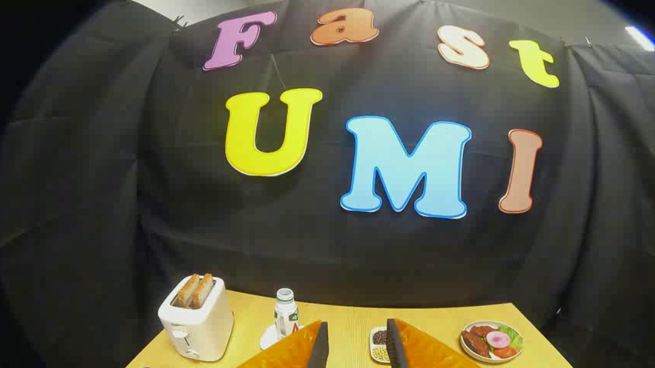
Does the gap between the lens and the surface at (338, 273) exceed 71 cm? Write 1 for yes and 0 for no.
0
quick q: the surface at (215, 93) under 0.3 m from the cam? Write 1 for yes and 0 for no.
0
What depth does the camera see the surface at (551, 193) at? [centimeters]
Depth: 46.2 cm.
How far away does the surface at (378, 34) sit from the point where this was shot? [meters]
Maybe 0.451 m.
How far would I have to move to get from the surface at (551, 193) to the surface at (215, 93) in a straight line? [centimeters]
They're about 90.5 cm apart.
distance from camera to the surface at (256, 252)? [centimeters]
The surface at (256, 252) sits about 56.0 cm away.
